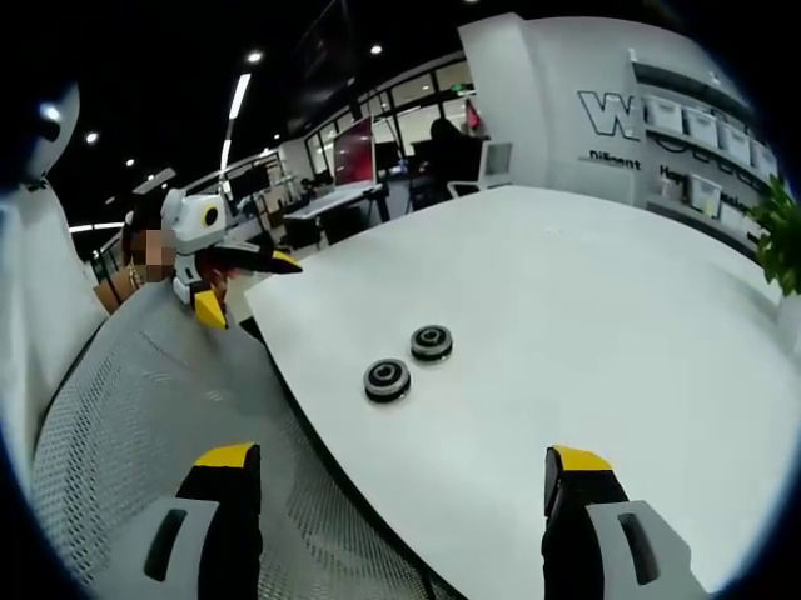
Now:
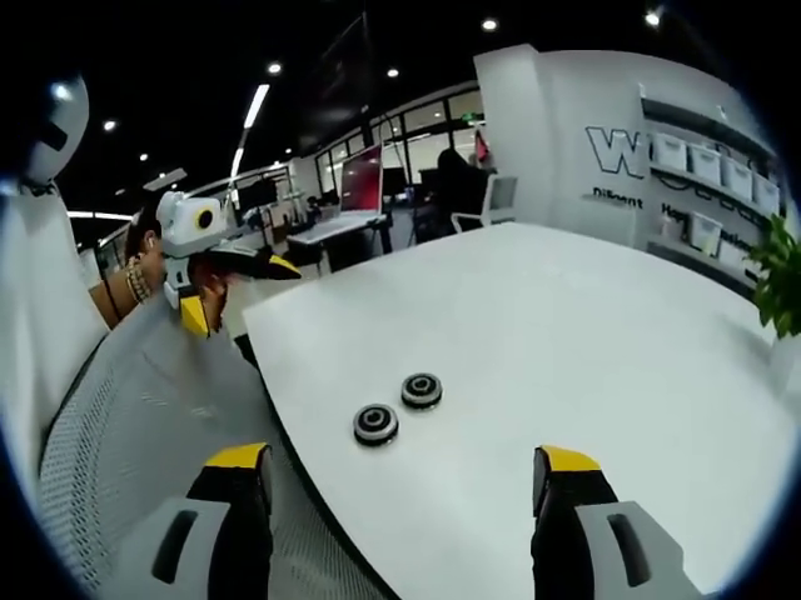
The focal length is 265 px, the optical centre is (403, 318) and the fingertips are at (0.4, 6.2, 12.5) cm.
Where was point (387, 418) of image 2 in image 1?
[398, 372]
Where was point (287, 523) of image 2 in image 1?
[300, 493]
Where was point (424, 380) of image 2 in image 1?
[434, 332]
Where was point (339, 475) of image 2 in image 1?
[351, 438]
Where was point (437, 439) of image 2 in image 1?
[448, 393]
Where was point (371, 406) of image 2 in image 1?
[381, 362]
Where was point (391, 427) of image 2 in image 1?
[402, 381]
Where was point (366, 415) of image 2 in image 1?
[376, 371]
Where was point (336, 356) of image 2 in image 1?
[341, 321]
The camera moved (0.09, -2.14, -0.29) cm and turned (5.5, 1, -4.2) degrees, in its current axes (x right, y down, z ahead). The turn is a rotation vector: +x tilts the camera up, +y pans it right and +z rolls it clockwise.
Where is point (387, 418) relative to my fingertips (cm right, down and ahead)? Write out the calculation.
Same point in image 1: (398, 372)
Lens distortion: too large to triangulate
Depth ~ 23.3 cm
Right of the camera ~ -1.5 cm
Down from the camera ~ 9.3 cm
From the fingertips = (right, down, depth) - fingertips = (-1.5, 9.3, 23.3) - (0.4, 6.2, 12.5) = (-1.9, 3.1, 10.8) cm
Is that point where the fingertips would close? no
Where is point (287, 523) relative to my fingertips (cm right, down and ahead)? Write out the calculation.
Same point in image 1: (300, 493)
Lens distortion: too large to triangulate
Depth ~ 14.8 cm
Right of the camera ~ -9.2 cm
Down from the camera ~ 16.3 cm
From the fingertips = (right, down, depth) - fingertips = (-9.2, 16.3, 14.8) - (0.4, 6.2, 12.5) = (-9.6, 10.1, 2.3) cm
Is that point where the fingertips would close? no
